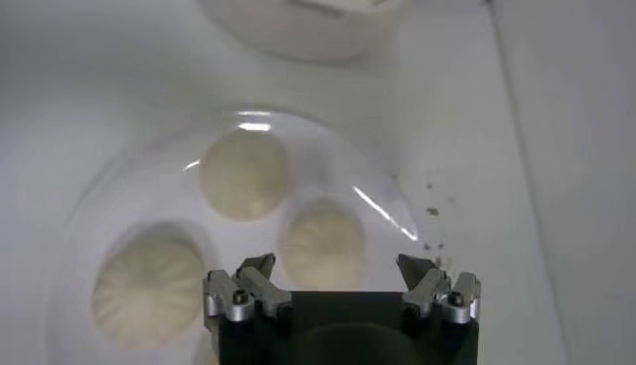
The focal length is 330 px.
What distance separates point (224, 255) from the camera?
0.290m

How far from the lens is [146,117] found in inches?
11.95

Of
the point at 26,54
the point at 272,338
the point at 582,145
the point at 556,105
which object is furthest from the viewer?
the point at 556,105

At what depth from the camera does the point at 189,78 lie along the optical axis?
32.3cm

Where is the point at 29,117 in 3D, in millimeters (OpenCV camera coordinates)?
(-253, -57, 279)

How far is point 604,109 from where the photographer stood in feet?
1.114

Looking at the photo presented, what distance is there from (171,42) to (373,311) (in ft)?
1.059

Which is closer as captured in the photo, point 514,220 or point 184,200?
point 184,200

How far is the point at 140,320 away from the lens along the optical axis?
0.833ft

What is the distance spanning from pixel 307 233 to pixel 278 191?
0.160 feet

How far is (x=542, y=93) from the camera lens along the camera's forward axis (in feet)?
1.352

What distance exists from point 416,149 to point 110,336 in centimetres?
33.6

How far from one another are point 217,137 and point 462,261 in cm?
28.3

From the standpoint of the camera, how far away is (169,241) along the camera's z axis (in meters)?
0.279

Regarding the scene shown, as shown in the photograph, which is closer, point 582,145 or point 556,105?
point 582,145

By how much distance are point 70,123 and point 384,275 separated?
1.052 ft

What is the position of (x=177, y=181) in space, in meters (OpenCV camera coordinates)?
(-0.128, -0.003, 0.288)

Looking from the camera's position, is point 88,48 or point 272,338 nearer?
point 272,338

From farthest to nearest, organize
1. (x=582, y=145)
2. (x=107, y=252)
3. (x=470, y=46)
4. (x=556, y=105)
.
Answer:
(x=470, y=46), (x=556, y=105), (x=582, y=145), (x=107, y=252)

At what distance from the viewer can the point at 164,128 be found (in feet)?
1.002

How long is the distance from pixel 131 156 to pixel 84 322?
134 mm

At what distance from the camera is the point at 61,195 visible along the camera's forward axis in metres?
0.271

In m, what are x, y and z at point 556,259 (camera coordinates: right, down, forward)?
(0.272, 0.088, 0.375)
